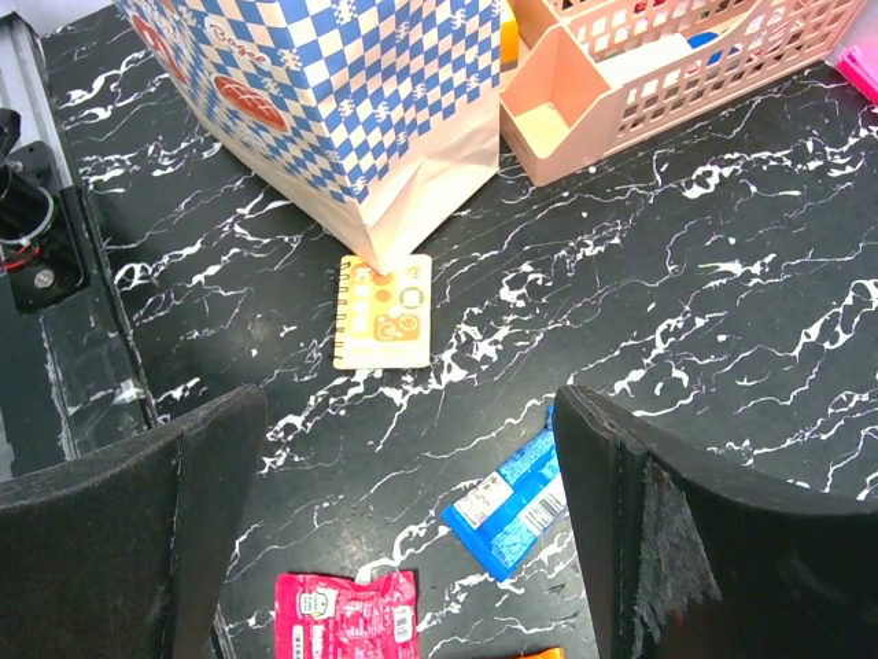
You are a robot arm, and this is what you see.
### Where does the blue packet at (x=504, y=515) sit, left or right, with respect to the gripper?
Right, no doubt.

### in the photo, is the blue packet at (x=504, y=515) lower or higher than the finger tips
The blue packet at (x=504, y=515) is lower in the photo.

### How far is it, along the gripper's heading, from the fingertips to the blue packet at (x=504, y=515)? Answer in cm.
About 6.3 centimeters.

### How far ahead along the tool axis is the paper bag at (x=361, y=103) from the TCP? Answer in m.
0.230 meters from the fingertips.

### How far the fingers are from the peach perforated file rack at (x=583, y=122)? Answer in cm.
I estimate 36.7 centimeters.

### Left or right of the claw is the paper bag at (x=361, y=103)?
Left, no doubt.

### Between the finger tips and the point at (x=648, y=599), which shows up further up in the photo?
In the photo, the finger tips appear further up.

